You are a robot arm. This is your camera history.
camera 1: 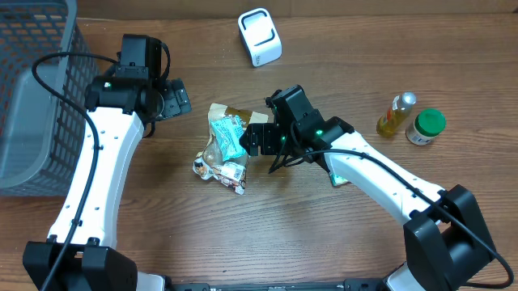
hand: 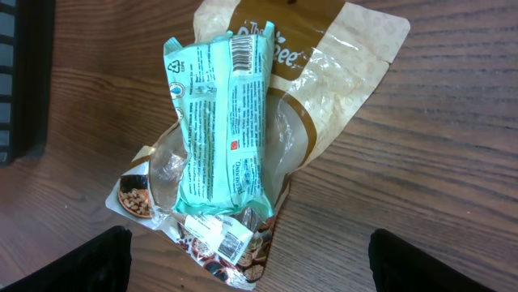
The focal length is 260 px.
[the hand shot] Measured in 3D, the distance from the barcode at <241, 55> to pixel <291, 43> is 0.034 m.
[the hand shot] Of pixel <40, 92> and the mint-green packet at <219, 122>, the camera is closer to the mint-green packet at <219, 122>.
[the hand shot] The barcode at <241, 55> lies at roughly 0.166 m from the camera.
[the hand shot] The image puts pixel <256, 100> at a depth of 0.157 m.
